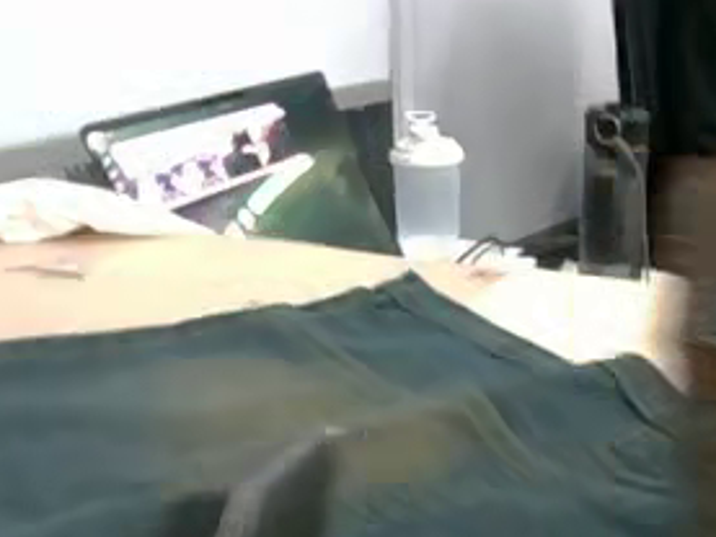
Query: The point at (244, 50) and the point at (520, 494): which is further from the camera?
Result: point at (244, 50)
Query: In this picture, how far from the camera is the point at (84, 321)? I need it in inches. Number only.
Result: 20.9
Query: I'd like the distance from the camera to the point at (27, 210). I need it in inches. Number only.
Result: 26.4
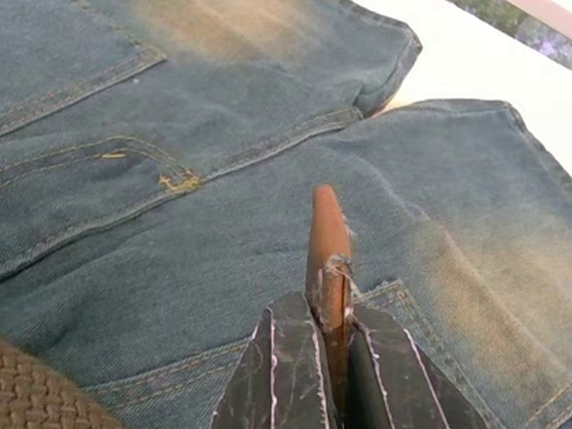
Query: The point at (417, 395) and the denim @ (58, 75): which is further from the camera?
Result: denim @ (58, 75)
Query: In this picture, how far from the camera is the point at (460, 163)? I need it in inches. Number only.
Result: 13.9
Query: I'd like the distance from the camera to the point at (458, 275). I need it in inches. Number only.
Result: 10.9
